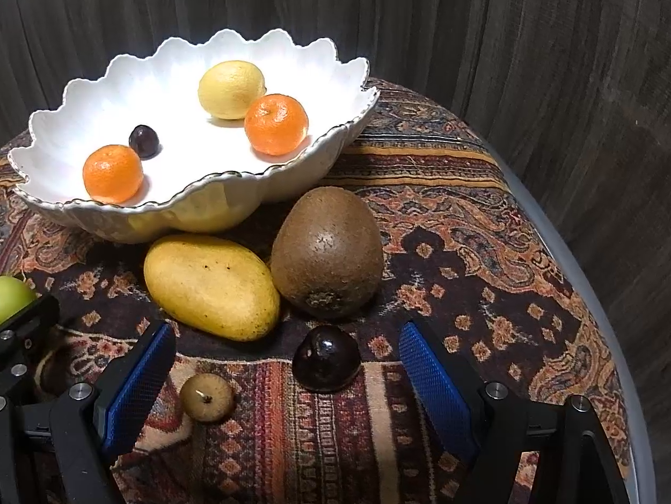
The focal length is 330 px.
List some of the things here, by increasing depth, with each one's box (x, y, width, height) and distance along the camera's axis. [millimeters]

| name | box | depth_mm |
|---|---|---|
| small brown round fruit | [179, 373, 56, 50] | 118 |
| white scalloped bowl | [8, 30, 370, 213] | 130 |
| brown kiwi | [271, 186, 112, 133] | 134 |
| yellow mango | [143, 234, 137, 107] | 144 |
| dark red cherry | [129, 125, 30, 35] | 248 |
| yellow lemon | [198, 60, 68, 60] | 254 |

